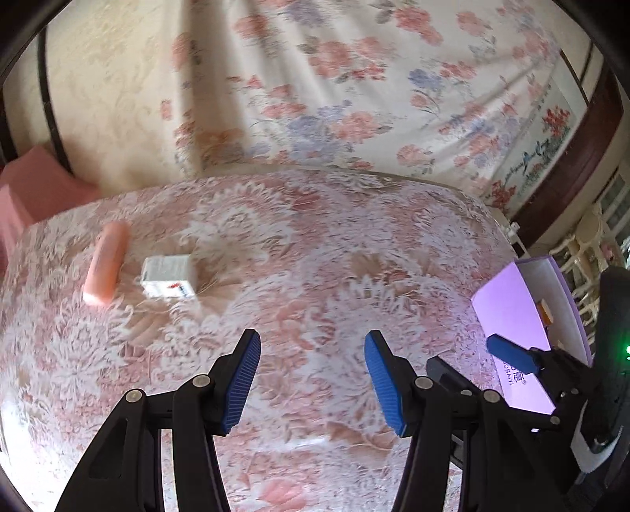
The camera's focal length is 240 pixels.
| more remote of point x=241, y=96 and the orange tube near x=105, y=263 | Point x=241, y=96 |
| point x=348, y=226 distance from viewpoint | 40.3 cm |
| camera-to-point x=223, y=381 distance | 7.6 cm |
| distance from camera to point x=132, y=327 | 25.4 cm |
